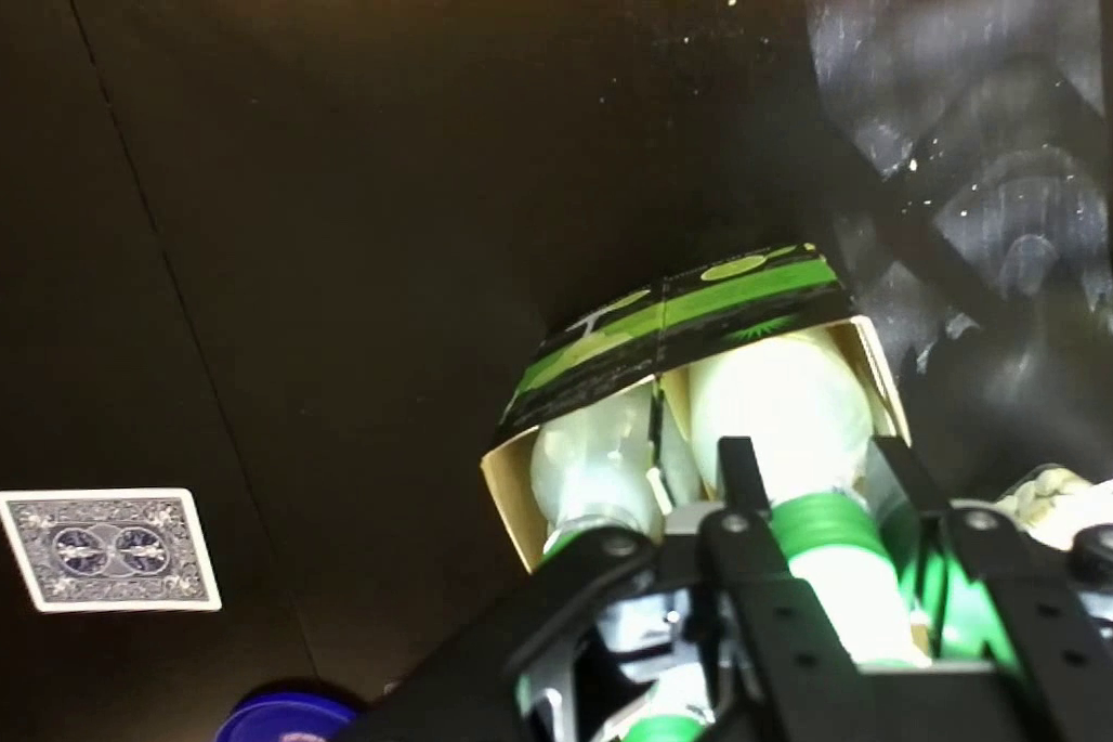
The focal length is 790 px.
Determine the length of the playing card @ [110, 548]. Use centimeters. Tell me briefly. My estimate is 9.2 centimetres.
